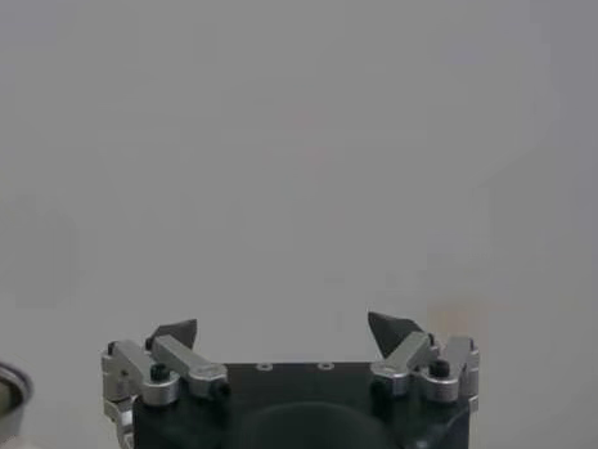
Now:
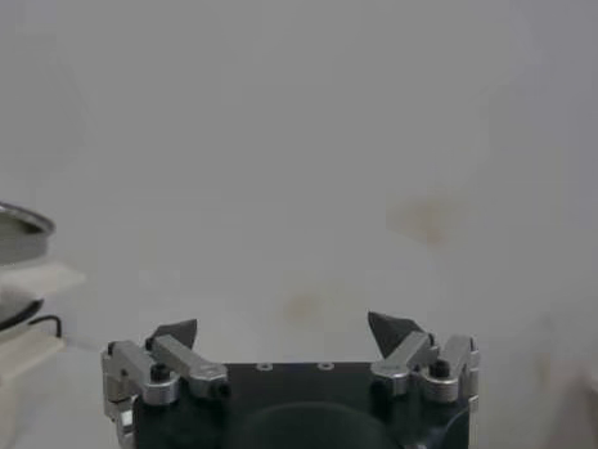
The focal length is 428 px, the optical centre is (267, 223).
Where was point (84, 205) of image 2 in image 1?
[86, 332]
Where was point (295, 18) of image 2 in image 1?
[283, 123]
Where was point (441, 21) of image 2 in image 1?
[434, 108]
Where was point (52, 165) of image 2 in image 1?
[52, 293]
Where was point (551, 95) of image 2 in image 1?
[567, 171]
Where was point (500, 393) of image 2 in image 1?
out of view
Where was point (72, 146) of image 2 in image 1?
[72, 272]
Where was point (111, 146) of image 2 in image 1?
[110, 268]
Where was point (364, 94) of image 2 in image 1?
[364, 191]
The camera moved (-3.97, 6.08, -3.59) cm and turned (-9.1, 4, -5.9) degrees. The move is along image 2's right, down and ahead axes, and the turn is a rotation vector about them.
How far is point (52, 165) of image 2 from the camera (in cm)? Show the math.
Same point in image 1: (52, 293)
Lens distortion: small
Without the rotation = (52, 293) rotated by (9.1, -4, 5.9) degrees = (13, 201)
Disparity in x = 13 - 52 = -39 px
Pixels from centre = 13 - 267 = -254 px
Depth = (focal length × move right - pixels from centre × move ahead) / disparity = (428 × (-3.97) - (-254) × (-3.59)) / (-39) = (-1699.16 - 911.86) / (-39) = -2611.02 / (-39) = 66.9 cm
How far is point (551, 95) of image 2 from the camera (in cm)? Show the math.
Same point in image 1: (567, 171)
Lens distortion: small
Without the rotation = (567, 171) rotated by (9.1, -4, 5.9) degrees = (539, 134)
Disparity in y = 134 - 95 = 39 px
Pixels from centre = 134 - 223 = -89 px
Depth = (focal length × move down - pixels from centre × move ahead) / disparity = (428 × 6.08 - (-89) × (-3.59)) / 39 = (2602.24 - 319.51) / 39 = 2282.73 / 39 = 58.5 cm
